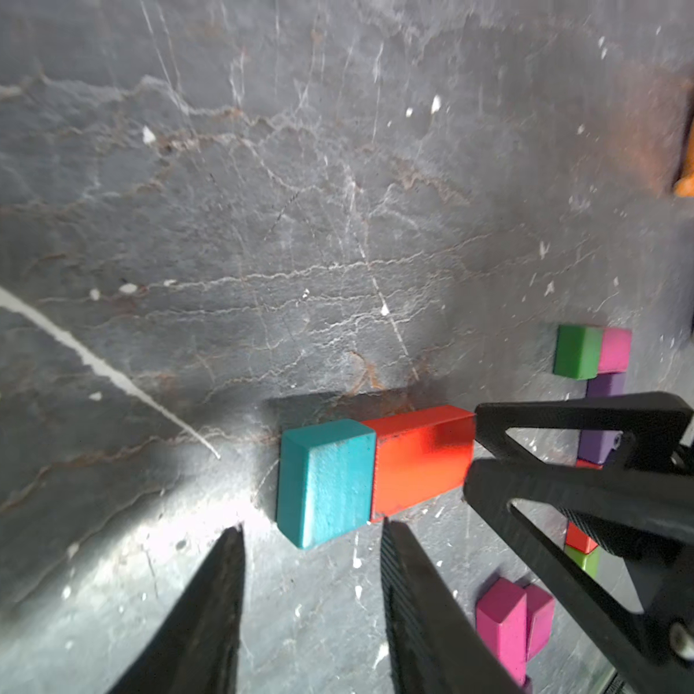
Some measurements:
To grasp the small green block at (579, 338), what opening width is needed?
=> 0.028 m
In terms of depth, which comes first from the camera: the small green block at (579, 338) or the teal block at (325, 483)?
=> the teal block
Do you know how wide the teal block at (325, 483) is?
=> 0.032 m
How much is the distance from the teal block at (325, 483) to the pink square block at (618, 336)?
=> 0.253 m
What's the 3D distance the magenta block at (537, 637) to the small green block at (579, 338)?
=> 0.175 m
